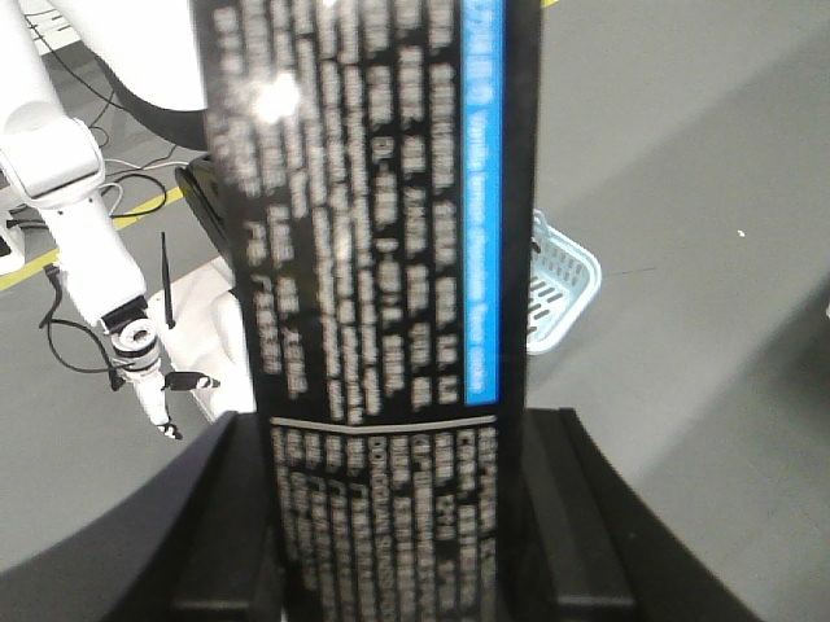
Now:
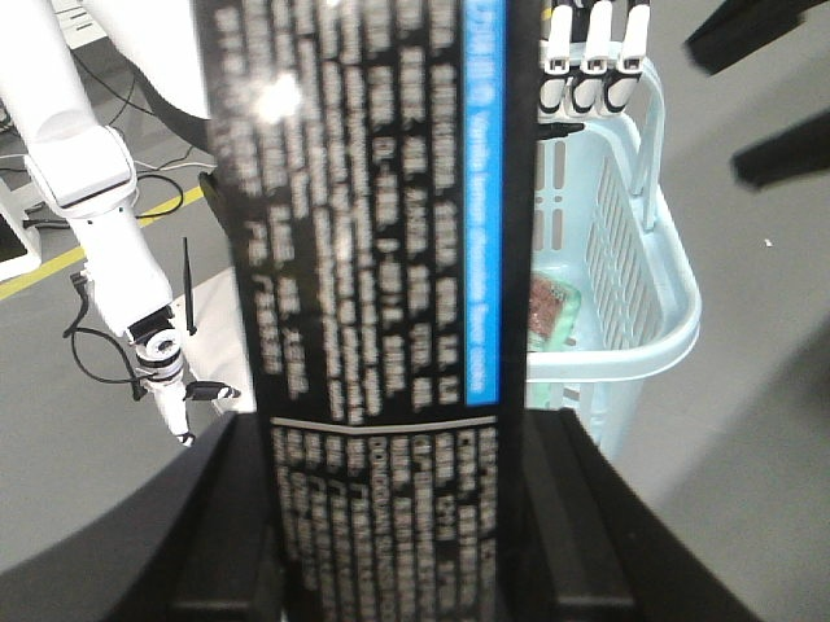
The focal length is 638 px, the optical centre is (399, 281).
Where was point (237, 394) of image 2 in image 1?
[217, 384]
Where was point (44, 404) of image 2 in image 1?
[27, 402]
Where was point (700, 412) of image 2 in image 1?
[675, 399]
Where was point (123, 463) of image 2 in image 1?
[106, 458]
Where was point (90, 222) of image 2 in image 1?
[60, 212]
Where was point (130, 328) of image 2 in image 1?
[104, 318]
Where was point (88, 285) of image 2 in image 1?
[61, 275]
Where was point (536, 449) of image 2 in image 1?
on the gripper
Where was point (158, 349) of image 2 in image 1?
[133, 339]
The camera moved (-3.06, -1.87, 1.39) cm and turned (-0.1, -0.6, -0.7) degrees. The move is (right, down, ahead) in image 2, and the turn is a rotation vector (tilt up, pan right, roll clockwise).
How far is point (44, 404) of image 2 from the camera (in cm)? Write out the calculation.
In image 1: (27, 402)
Lens distortion: small
Without the rotation = (27, 402) rotated by (0.1, 0.6, 0.7) degrees = (35, 396)
Shift in x = 35 - 44 = -9 px, too small to triangulate
Estimated depth: about 150.3 cm
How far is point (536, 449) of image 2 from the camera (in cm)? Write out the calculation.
In image 1: it moves with the camera, so can't triangulate
Estimated depth: about 9.4 cm
